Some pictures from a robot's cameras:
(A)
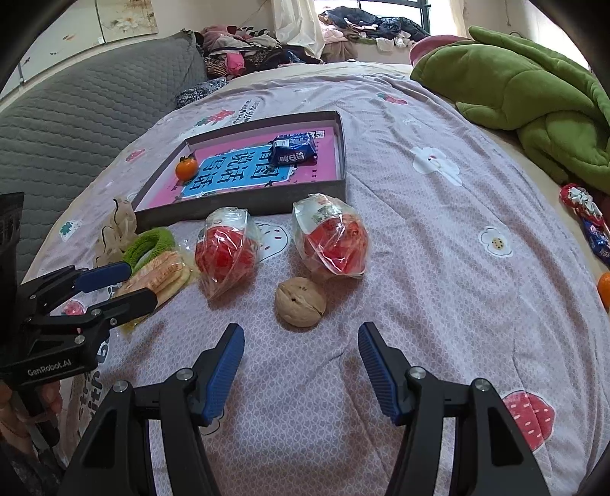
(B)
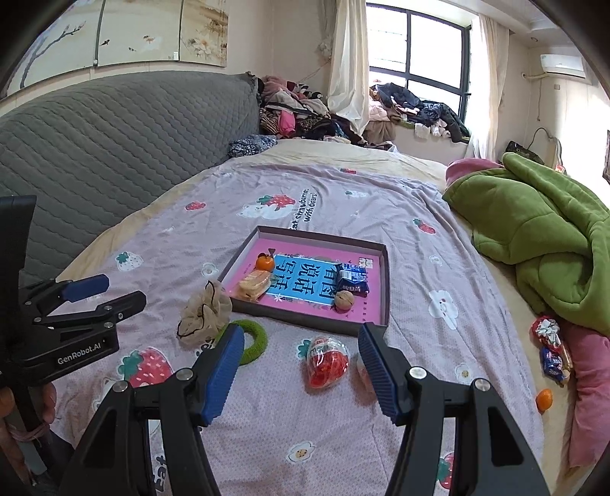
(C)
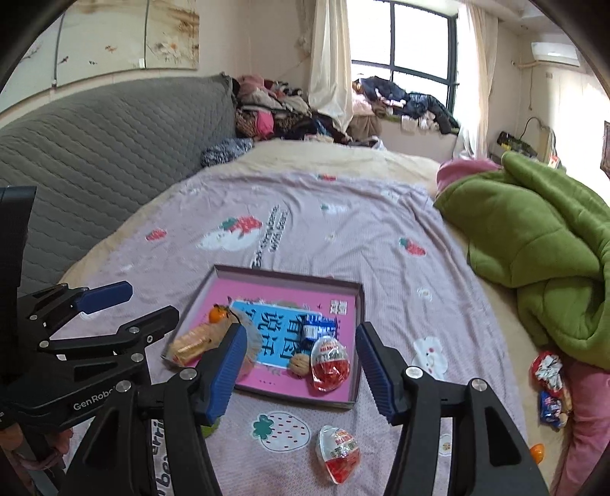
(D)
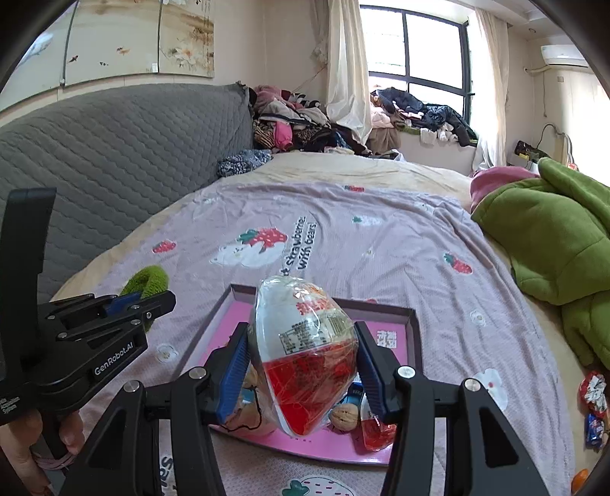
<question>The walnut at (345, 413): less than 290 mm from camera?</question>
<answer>Yes.</answer>
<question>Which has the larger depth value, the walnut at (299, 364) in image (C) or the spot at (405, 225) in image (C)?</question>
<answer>The spot at (405, 225) in image (C).</answer>
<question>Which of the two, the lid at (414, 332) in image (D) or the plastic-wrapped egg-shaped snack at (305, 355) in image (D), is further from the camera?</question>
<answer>The lid.</answer>
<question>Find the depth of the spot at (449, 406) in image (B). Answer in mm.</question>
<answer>Approximately 61 mm.</answer>
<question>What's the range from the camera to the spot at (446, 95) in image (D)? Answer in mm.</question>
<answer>Approximately 2038 mm.</answer>
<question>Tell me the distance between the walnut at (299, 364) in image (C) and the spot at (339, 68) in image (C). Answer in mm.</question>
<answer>Approximately 2509 mm.</answer>
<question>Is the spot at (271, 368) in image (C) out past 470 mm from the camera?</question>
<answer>No.</answer>
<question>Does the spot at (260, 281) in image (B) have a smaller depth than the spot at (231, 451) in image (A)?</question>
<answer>No.</answer>
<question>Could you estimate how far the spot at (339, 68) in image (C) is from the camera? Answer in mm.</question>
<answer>Approximately 1663 mm.</answer>
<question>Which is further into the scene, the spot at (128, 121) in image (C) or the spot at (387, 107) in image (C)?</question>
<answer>The spot at (387, 107) in image (C).</answer>
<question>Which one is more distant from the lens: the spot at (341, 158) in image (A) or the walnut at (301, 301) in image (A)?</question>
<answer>The spot at (341, 158) in image (A).</answer>
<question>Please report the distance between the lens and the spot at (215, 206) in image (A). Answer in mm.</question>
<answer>Approximately 235 mm.</answer>
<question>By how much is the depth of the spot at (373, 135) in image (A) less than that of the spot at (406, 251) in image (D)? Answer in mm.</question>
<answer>160 mm.</answer>
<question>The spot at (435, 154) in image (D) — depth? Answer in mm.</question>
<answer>Approximately 2108 mm.</answer>
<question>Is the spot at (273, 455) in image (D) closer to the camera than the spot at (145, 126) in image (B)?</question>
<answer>Yes.</answer>
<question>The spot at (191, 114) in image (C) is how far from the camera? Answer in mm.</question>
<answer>Approximately 1002 mm.</answer>
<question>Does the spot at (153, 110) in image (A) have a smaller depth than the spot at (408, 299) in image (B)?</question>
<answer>No.</answer>
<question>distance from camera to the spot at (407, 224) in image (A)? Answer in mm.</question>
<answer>Approximately 191 mm.</answer>
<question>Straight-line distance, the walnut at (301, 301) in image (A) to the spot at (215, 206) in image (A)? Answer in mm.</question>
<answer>Approximately 156 mm.</answer>
